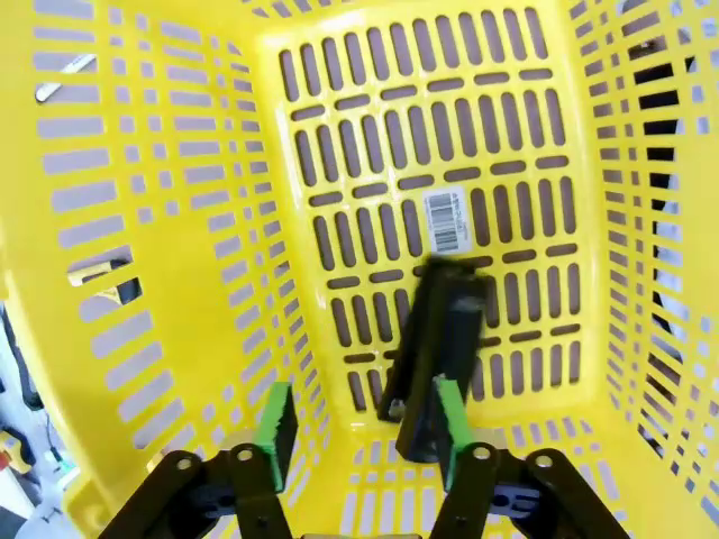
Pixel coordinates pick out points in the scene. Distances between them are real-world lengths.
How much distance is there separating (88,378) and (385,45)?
221mm

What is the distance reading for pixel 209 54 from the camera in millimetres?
179

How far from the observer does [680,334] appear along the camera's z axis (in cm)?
15.0

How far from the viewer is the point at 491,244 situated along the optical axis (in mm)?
234

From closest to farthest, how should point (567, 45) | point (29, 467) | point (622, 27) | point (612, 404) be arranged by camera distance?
point (622, 27), point (567, 45), point (612, 404), point (29, 467)

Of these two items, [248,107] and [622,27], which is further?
[248,107]

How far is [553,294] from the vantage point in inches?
9.37

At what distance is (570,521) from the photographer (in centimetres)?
7.9

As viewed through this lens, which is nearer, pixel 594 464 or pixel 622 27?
pixel 622 27

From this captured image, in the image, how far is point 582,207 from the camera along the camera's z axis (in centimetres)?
21.8

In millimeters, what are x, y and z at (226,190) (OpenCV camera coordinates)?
(-65, -43, 190)

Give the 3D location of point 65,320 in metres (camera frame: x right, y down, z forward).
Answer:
(-0.088, 0.013, 0.099)

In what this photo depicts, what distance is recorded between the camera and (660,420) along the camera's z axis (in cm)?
16.7

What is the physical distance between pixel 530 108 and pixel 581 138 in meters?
0.04

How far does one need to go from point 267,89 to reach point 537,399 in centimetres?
27.0

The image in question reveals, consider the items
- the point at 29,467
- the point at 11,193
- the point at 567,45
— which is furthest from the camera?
the point at 29,467

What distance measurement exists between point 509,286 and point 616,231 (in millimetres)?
75

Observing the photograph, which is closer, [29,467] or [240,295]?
[240,295]

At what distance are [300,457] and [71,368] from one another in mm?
158

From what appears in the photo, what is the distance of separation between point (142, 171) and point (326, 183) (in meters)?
0.12

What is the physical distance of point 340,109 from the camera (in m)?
0.23

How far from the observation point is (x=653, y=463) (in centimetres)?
16.8

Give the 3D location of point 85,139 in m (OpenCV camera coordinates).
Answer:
(-0.092, -0.047, 0.110)
